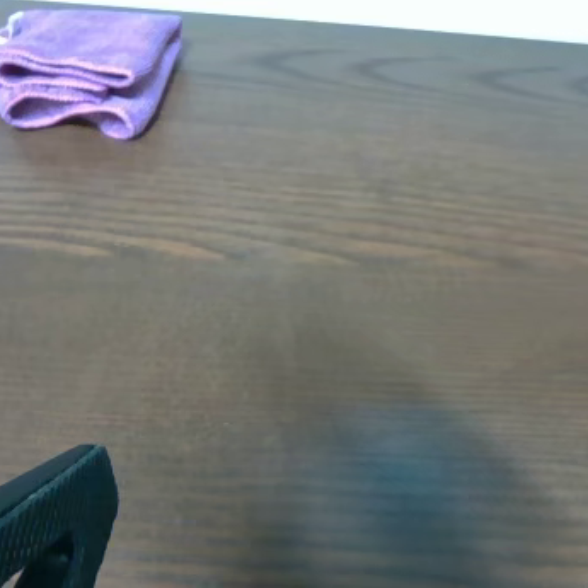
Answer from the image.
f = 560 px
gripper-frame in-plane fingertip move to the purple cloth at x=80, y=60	left by 189 mm, up by 44 mm
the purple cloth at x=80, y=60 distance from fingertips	377 mm
